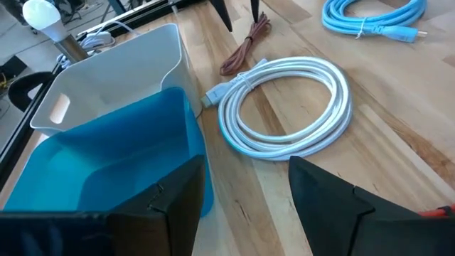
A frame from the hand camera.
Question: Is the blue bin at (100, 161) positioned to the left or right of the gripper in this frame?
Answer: left

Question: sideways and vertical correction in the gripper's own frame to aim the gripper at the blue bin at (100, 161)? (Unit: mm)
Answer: left: 176mm, down: 83mm

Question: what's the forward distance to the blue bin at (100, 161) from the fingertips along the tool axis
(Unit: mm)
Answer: 166mm

